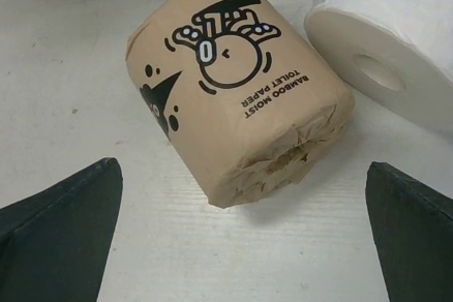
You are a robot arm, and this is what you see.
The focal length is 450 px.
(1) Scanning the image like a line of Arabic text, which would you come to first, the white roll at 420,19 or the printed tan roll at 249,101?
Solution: the white roll
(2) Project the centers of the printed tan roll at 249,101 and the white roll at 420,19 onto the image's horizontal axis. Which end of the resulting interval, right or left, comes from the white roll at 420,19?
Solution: right
